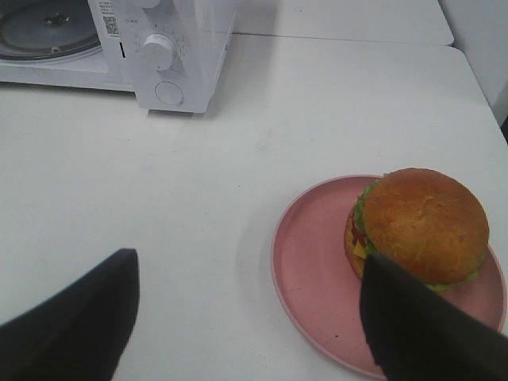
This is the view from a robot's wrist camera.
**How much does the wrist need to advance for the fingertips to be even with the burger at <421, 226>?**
Around 15.8 centimetres.

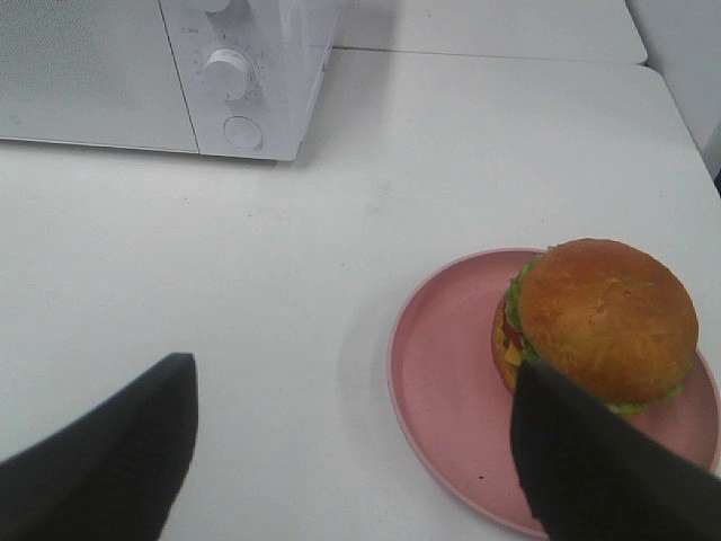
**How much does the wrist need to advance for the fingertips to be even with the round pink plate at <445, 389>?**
Around 22.6 centimetres.

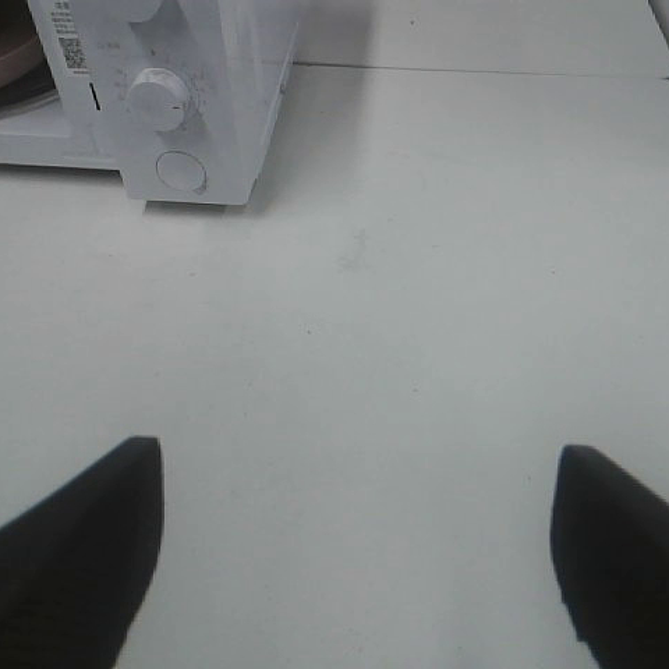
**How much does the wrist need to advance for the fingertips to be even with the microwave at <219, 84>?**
Around 37.3 centimetres.

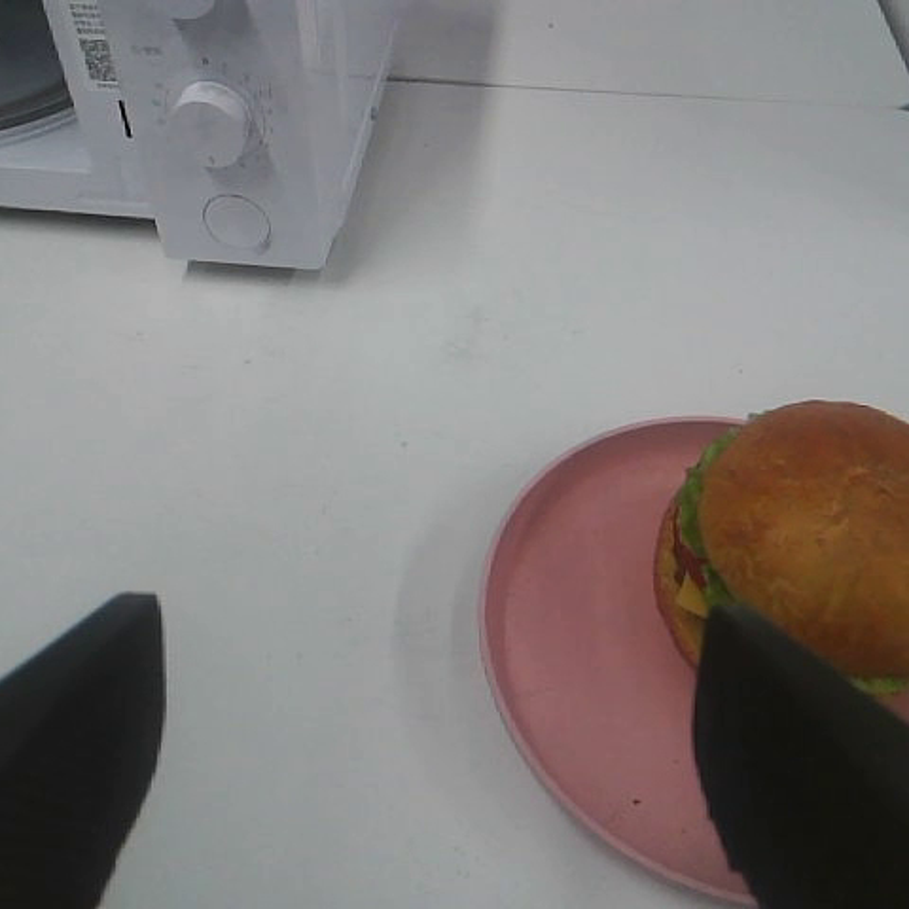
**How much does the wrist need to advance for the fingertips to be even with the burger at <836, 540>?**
Around 15.9 centimetres.

